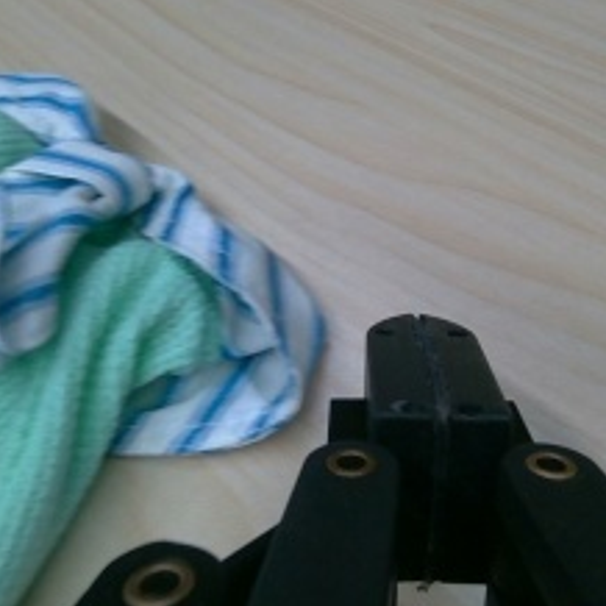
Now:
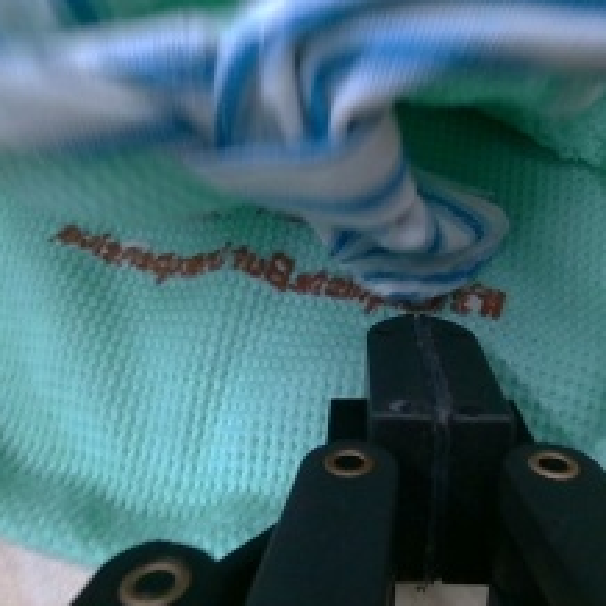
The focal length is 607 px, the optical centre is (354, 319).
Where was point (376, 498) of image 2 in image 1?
on the gripper
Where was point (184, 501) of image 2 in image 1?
out of view
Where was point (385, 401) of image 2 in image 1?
on the gripper
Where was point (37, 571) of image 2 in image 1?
out of view
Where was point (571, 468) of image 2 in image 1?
on the gripper
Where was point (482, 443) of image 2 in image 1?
on the gripper
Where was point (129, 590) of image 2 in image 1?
on the gripper
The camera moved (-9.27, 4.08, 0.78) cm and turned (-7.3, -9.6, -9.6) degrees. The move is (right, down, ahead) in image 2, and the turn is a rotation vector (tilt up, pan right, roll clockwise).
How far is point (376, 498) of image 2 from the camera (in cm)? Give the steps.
Same point in image 1: it moves with the camera, so can't triangulate
Depth ≈ 6.2 cm
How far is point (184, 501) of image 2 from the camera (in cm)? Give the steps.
Same point in image 1: out of view, so can't triangulate
Depth ≈ 8.9 cm
